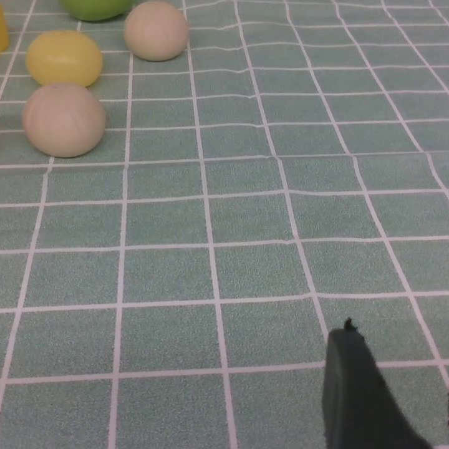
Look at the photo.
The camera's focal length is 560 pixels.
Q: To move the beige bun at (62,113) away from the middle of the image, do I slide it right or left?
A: left
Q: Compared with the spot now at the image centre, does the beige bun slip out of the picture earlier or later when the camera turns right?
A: earlier
